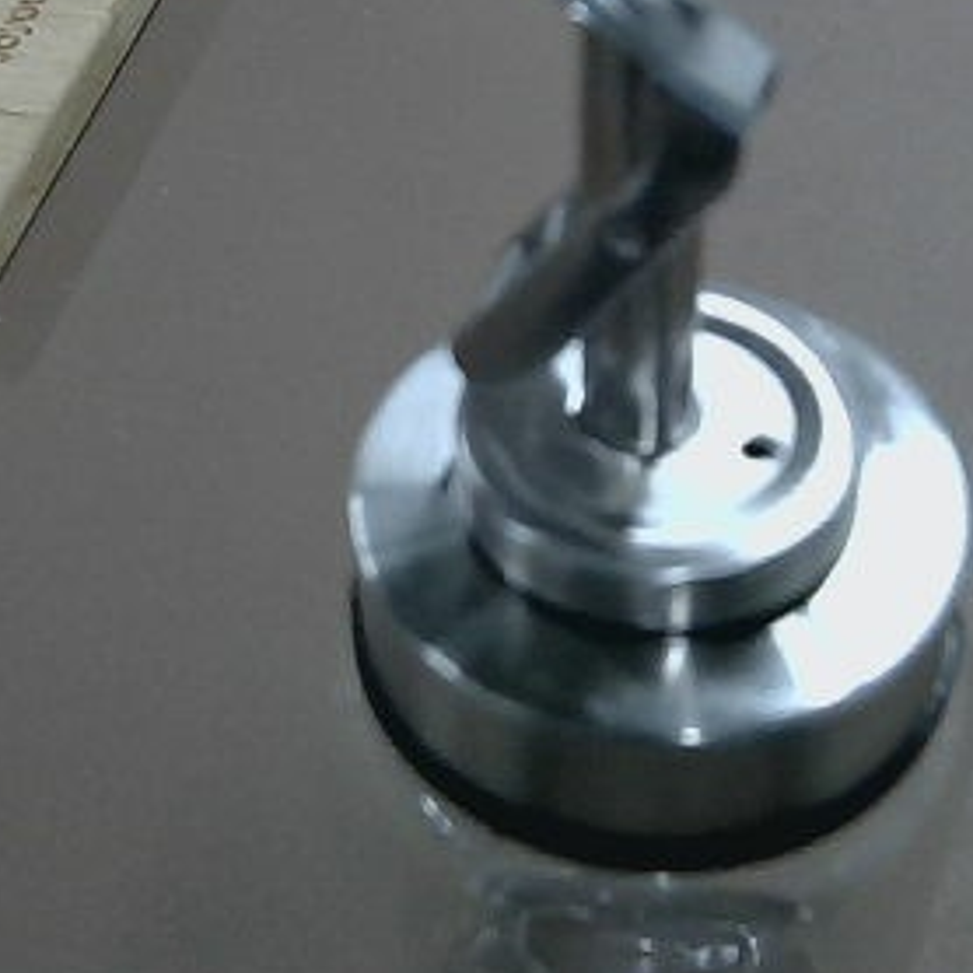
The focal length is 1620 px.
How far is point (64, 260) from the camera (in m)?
0.399
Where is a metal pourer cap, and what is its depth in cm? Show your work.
Location: (663, 519)
Edge pixels: (452, 343), (968, 530)
Size in pixels = sqrt((968 - 452)**2 + (530 - 343)**2) = 549 px
Actual size ~ 4.4 cm
Distance = focal length * actual size / size in pixels = 1620 * 4.4 / 549 = 13.0 cm
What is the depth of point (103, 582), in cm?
33.0
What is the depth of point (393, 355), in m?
0.374
